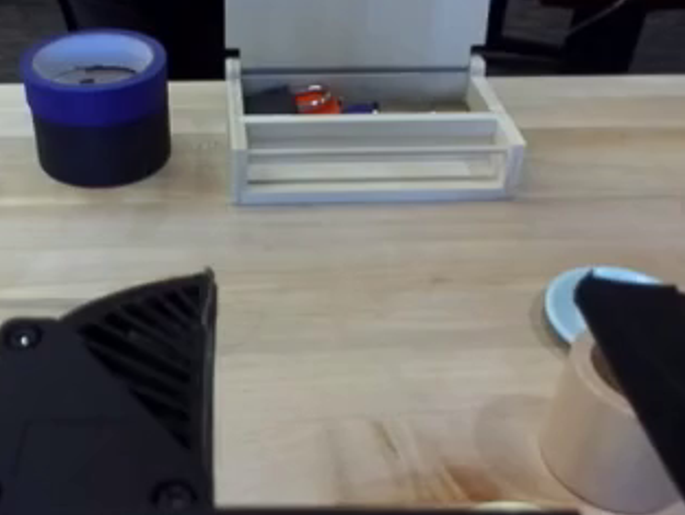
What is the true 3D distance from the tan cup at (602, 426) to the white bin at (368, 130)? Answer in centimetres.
roughly 25.9 centimetres

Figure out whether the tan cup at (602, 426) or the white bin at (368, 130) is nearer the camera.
the tan cup

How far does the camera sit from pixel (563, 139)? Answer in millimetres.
roughly 609 millimetres

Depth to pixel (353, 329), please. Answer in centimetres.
roughly 42.8 centimetres

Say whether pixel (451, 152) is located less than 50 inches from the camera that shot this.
yes

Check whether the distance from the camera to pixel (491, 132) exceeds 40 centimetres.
yes

